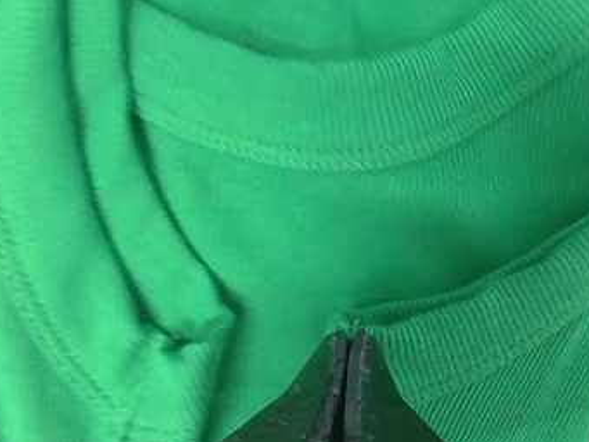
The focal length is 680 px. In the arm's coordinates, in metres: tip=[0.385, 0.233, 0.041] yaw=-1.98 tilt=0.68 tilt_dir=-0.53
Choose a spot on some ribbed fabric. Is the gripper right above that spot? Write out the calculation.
Ribbed fabric: at (147, 151)
Spot straight below the gripper: (346, 330)
Gap right in the picture ≈ -0.045 m
Gap up in the picture ≈ 0.043 m
Picture right, in the arm's axes = (cos(yaw), sin(yaw)) = (cos(-1.98), sin(-1.98)) = (-0.398, -0.917)
Picture up, in the arm's axes = (-sin(yaw), cos(yaw)) = (0.917, -0.398)
Move = gap right · picture right + gap up · picture up = -0.045 · (-0.398, -0.917) + 0.043 · (0.917, -0.398) = (0.057, 0.024) m
New position = tip + move = (0.385, 0.233) + (0.057, 0.024) = (0.442, 0.257) m
Length of the move = √(0.057² + 0.024²) = 0.062 m
Lined up (within 0.02 m)? 0.062 ≥ 0.02, so no
